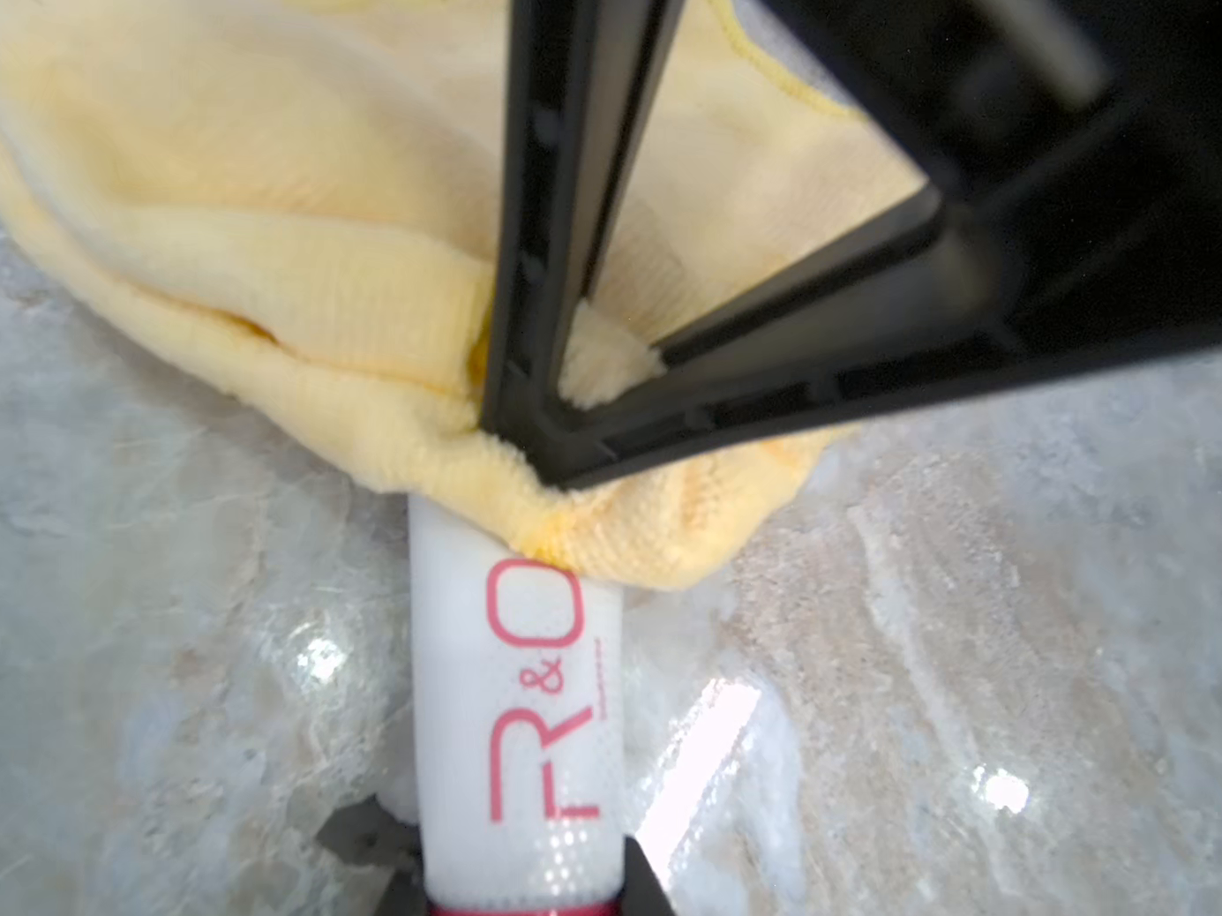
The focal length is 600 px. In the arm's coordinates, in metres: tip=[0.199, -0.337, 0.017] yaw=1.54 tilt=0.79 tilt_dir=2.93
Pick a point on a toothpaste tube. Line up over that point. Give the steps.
Toothpaste tube: at (514, 709)
Going straight down, the gripper lands at: (527, 854)
Error right in the picture ~ -0.006 m
Error up in the picture ~ 0.020 m
Picture right, in the arm's axes = (cos(yaw), sin(yaw)) = (cos(1.54), sin(1.54)) = (0.031, 1.000)
Picture up, in the arm's axes = (-sin(yaw), cos(yaw)) = (-1.000, 0.031)
Move = error right * picture right + error up * picture up = -0.006 * (0.031, 1.000) + 0.020 * (-1.000, 0.031) = (-0.020, -0.005) m
Target = tip + move = (0.199, -0.337) + (-0.020, -0.005) = (0.179, -0.342) m
Length of the move = sqrt((-0.020)**2 + (-0.005)**2) = 0.021 m
Lined up already (within 0.02 m)? 0.021 >= 0.02, so no
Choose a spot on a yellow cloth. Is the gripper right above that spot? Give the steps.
Yellow cloth: at (258, 197)
Going straight down, the gripper lands at: (527, 854)
Error right in the picture ~ -0.047 m
Error up in the picture ~ 0.091 m
Picture right, in the arm's axes = (cos(yaw), sin(yaw)) = (cos(1.54), sin(1.54)) = (0.031, 1.000)
Picture up, in the arm's axes = (-sin(yaw), cos(yaw)) = (-1.000, 0.031)
Move = error right * picture right + error up * picture up = -0.047 * (0.031, 1.000) + 0.091 * (-1.000, 0.031) = (-0.092, -0.044) m
Target = tip + move = (0.199, -0.337) + (-0.092, -0.044) = (0.107, -0.381) m
Length of the move = sqrt((-0.092)**2 + (-0.044)**2) = 0.102 m
Lined up (within 0.02 m)? 0.102 >= 0.02, so no
